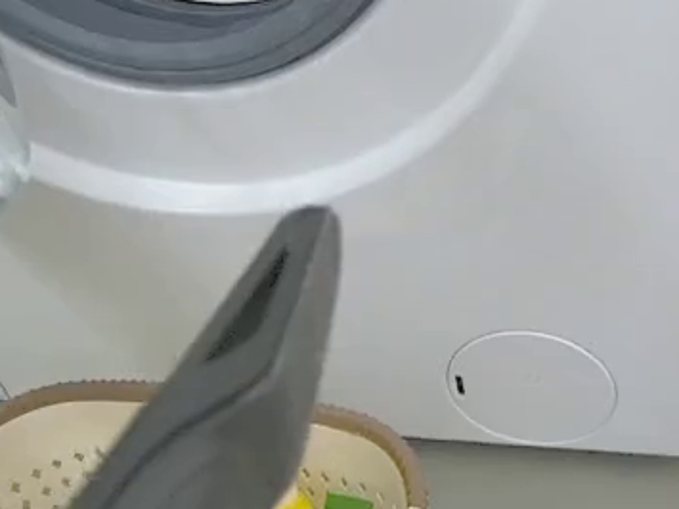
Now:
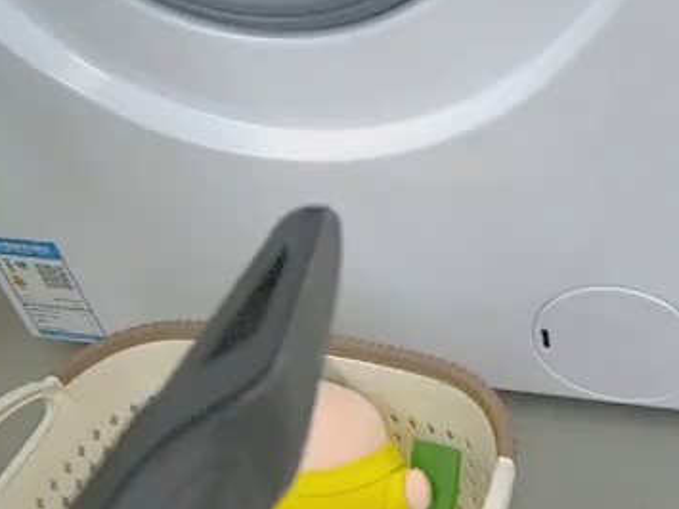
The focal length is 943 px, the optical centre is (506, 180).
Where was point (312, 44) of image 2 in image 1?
[217, 97]
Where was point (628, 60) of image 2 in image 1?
[528, 107]
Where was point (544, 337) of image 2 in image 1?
[458, 383]
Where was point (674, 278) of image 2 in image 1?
[583, 319]
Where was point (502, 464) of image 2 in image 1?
out of view
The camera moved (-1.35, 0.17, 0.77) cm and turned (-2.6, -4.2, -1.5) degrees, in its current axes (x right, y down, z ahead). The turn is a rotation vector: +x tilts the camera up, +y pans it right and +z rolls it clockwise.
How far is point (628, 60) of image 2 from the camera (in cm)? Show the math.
Same point in image 1: (528, 107)
Lens distortion: small
Corrected for the turn = (528, 107) rotated by (2.6, 4.2, 1.5) degrees = (600, 65)
Disparity in x = 600 - 628 = -28 px
Pixels from centre = 600 - 506 = 94 px
Depth = (focal length * move right - pixels from centre * move ahead) / disparity = (943 * (-1.35) - 94 * 0.77) / (-28) = (-1273.05 - 72.38) / (-28) = -1345.43 / (-28) = 48.1 cm
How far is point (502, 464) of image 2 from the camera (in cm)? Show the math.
Same point in image 1: out of view, so can't triangulate
Depth ~ 48.1 cm
